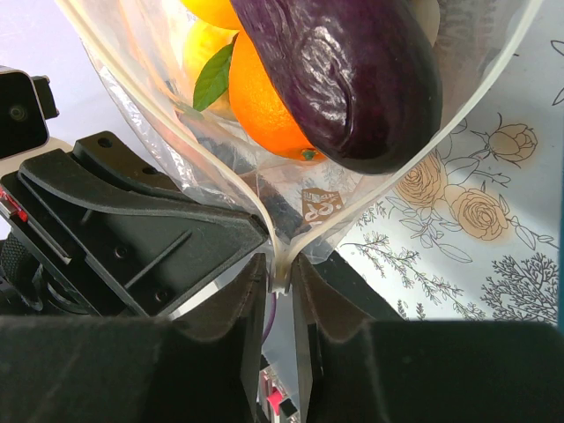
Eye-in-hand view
(1) Locate the eggplant in 3D relative to the camera. Output x, y, z in centimeters, where the axes are x right, y down, z forward.
Solution: (1.8, -4.1, 9.4)
(2) If the gripper had to move its fingertip point to the orange citrus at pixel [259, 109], what x, y, z displacement in centimeters along the camera axes (x right, y down, z forward) would that be?
Solution: (-0.8, -6.1, -1.3)
